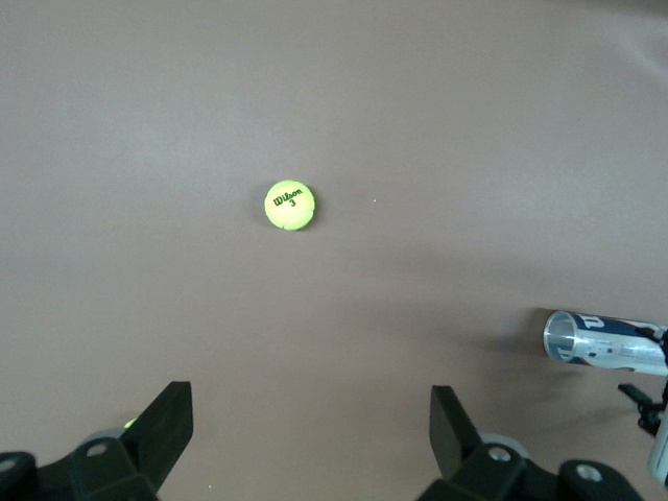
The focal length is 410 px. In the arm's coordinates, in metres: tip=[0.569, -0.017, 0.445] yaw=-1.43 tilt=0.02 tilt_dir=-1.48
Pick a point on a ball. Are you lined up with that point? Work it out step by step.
Ball: at (288, 203)
Spot straight below the gripper: (325, 269)
Error right in the picture ≈ -0.047 m
Error up in the picture ≈ 0.099 m
Picture right, in the arm's axes = (cos(yaw), sin(yaw)) = (cos(-1.43), sin(-1.43)) = (0.140, -0.990)
Picture up, in the arm's axes = (-sin(yaw), cos(yaw)) = (0.990, 0.140)
Move = error right × picture right + error up × picture up = -0.047 × (0.140, -0.990) + 0.099 × (0.990, 0.140) = (0.091, 0.060) m
Goal = tip + move = (0.569, -0.017) + (0.091, 0.060) = (0.660, 0.043) m
Distance to move = √(0.091² + 0.060²) = 0.109 m
Lined up (within 0.02 m)? 0.109 ≥ 0.02, so no
